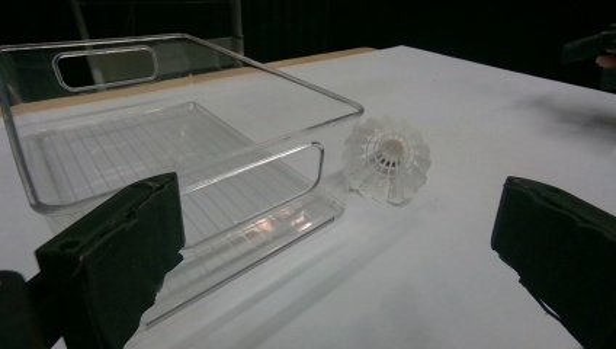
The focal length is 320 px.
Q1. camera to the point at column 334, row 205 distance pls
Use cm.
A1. 21.4 cm

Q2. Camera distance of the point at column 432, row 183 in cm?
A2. 26.5 cm

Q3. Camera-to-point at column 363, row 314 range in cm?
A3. 16.2 cm

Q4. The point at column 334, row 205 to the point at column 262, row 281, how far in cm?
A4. 7.1 cm

